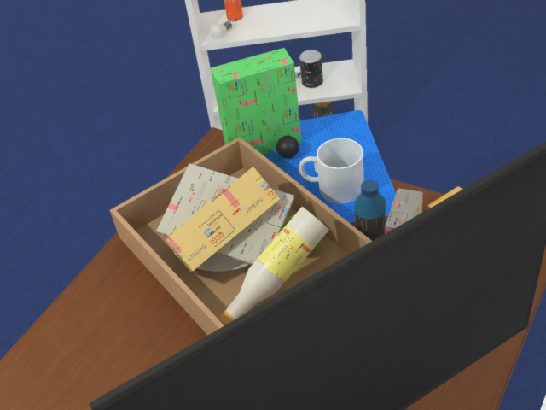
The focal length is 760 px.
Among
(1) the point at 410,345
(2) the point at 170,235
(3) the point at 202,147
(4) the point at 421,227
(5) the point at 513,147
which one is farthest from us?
(5) the point at 513,147

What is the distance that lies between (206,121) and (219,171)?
4.822 ft

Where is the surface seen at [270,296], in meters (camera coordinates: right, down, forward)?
(-0.004, 0.159, 1.316)

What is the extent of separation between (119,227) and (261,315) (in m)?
0.77

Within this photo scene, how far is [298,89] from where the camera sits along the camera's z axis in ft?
8.49

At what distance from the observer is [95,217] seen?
2.64 meters

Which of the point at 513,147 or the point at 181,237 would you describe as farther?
the point at 513,147

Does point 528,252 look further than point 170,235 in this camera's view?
No

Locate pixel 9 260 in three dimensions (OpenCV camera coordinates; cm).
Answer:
(-88.0, 18.4, 253.9)

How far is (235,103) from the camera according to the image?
1.48 metres

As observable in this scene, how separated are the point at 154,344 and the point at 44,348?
0.19 metres

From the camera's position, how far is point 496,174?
0.79 metres

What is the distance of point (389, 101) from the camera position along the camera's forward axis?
2937 millimetres

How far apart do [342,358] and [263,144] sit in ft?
2.63

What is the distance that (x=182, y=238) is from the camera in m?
1.29

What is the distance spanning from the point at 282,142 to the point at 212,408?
2.832 ft

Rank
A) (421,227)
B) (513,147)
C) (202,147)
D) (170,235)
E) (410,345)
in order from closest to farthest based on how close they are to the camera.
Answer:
(421,227)
(410,345)
(170,235)
(202,147)
(513,147)

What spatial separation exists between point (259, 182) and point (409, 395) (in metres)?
0.49

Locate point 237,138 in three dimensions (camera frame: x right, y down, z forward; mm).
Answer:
(-71, -132, 1518)

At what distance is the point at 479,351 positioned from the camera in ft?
3.37

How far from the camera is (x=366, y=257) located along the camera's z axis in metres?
0.74

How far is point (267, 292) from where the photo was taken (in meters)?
1.25
